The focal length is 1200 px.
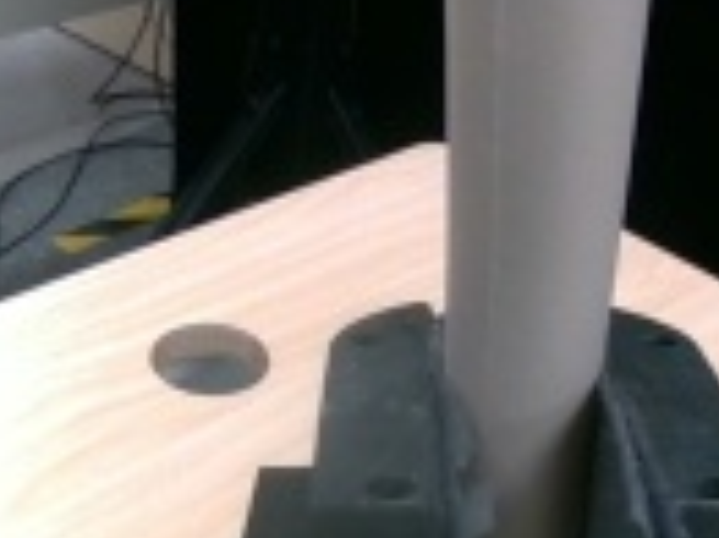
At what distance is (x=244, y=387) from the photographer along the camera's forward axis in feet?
1.606

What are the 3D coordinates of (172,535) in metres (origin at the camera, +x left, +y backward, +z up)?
(0.065, -0.416, -0.094)

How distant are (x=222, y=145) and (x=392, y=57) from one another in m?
0.247

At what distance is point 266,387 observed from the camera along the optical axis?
0.491m

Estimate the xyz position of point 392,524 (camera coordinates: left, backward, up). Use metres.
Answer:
(-0.002, -0.076, -0.016)

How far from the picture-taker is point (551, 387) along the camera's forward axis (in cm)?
9.0

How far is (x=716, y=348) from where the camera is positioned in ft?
1.816

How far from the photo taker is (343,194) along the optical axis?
0.632m

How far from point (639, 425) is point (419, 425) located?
16mm

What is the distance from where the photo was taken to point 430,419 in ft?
0.286

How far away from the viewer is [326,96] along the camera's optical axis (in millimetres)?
1550

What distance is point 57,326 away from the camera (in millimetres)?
506

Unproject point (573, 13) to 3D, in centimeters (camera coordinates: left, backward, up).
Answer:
(-1.3, -7.4, 1.6)

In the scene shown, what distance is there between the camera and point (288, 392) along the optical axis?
1.607 feet
